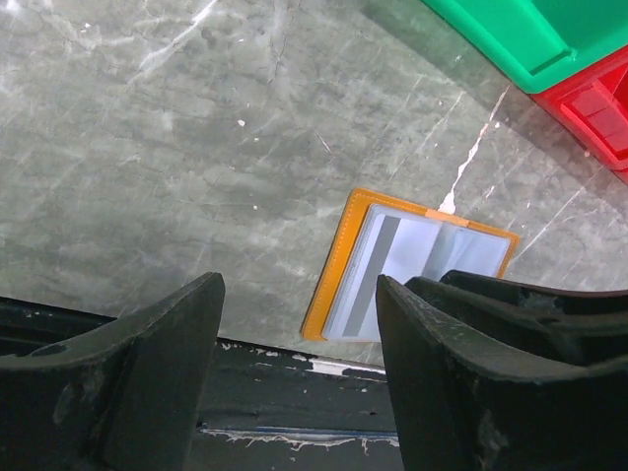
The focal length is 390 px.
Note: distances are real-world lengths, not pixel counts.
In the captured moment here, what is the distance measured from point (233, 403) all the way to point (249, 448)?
41mm

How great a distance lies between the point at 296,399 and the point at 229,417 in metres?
0.049

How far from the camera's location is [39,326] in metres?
0.182

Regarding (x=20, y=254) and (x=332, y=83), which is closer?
(x=20, y=254)

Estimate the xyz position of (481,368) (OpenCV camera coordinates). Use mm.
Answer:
(29, 23, 65)

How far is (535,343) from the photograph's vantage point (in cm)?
15.7

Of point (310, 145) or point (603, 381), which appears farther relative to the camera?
point (310, 145)

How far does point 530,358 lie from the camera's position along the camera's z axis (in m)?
0.074

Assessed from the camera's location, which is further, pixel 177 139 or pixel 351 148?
pixel 351 148

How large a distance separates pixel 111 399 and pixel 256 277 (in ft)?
0.507

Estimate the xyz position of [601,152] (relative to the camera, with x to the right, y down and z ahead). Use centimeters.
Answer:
(20.2, -5.9, 26.9)

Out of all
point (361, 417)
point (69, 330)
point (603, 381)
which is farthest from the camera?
point (361, 417)

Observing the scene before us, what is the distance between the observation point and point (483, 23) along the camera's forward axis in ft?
0.607

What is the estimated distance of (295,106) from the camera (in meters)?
0.198

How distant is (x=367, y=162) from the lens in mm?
227

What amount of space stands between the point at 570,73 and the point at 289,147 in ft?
0.513

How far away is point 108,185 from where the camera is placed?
0.175m

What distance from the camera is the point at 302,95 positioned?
0.645ft

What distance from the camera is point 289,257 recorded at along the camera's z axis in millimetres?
229

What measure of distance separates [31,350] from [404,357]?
0.170 meters

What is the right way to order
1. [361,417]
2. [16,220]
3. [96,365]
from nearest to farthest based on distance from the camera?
[96,365], [16,220], [361,417]

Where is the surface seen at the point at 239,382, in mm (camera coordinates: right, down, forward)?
(-48, 94, 245)

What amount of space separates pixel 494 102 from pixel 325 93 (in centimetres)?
12.3
